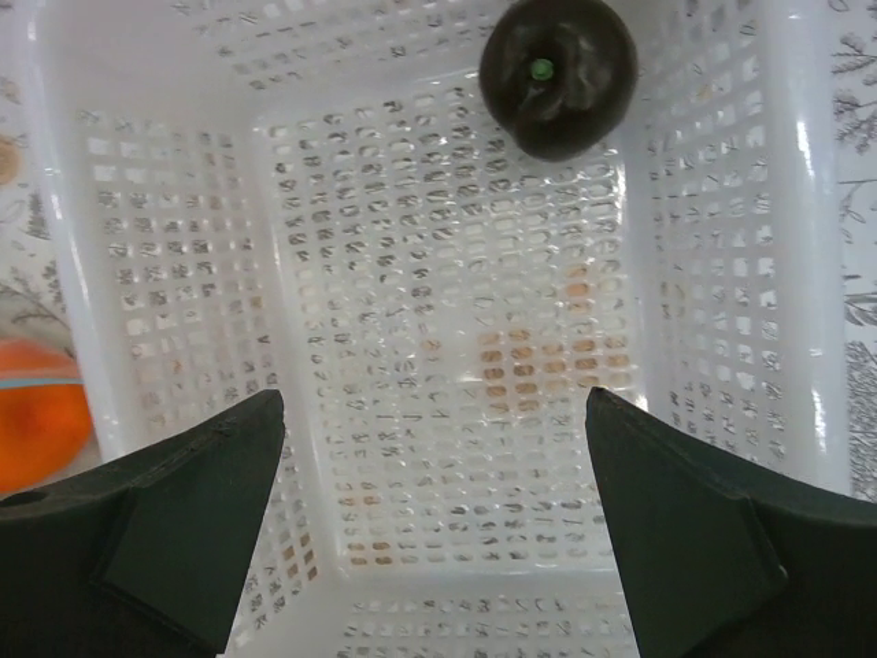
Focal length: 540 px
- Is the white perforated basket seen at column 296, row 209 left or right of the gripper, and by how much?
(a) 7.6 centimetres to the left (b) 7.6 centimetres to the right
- a
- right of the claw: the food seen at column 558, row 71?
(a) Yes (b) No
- a
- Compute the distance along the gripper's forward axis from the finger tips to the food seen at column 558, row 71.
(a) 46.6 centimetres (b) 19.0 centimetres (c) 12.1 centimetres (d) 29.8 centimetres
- c
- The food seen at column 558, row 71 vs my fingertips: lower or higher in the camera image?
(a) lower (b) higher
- b
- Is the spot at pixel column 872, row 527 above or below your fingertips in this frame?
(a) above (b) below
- b
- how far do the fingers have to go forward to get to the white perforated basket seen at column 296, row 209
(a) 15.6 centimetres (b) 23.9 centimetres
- a
